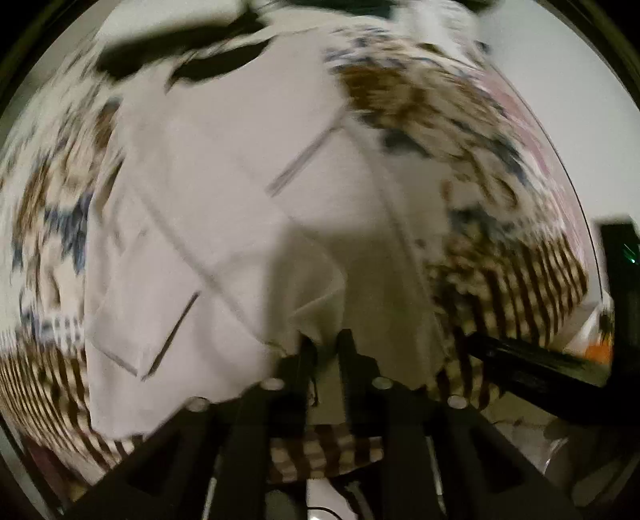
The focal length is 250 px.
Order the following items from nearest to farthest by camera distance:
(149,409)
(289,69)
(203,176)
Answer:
(149,409)
(203,176)
(289,69)

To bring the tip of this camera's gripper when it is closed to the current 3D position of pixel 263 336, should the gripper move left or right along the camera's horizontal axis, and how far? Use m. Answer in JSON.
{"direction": "left", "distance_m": 0.046}

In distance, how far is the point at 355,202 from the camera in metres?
0.224

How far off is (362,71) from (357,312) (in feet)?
1.136

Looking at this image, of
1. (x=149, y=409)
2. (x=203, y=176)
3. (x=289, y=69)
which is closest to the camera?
(x=149, y=409)

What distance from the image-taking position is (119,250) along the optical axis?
18.6 cm

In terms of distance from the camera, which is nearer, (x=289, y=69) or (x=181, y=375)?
(x=181, y=375)

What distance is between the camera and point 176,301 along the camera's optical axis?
0.184 meters

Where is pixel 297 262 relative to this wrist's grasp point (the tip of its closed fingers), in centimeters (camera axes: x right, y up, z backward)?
(-1.9, 4.1, -7.1)

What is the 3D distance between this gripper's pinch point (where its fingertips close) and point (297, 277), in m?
0.075

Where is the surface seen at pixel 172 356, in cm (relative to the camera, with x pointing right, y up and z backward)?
(-12.7, -7.4, -17.3)

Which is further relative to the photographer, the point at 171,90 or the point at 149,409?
the point at 171,90

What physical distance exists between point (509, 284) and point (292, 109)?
0.338 meters

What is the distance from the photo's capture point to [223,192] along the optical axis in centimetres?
21.2

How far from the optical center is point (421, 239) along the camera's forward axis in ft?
0.745

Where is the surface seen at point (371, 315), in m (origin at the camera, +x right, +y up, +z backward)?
(0.043, -0.038, -0.201)

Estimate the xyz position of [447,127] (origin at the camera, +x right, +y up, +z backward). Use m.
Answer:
(0.179, 0.200, -0.269)

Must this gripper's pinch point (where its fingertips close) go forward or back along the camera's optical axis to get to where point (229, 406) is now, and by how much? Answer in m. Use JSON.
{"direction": "back", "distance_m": 0.061}

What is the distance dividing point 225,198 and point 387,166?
16.9cm

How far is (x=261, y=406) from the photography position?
0.223 feet

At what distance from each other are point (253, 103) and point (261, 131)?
0.204 feet

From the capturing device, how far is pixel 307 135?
238 mm

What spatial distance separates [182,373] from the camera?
17.1 cm

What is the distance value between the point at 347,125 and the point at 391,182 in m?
0.089

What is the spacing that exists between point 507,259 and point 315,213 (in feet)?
0.783

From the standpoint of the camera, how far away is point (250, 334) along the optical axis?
0.188m
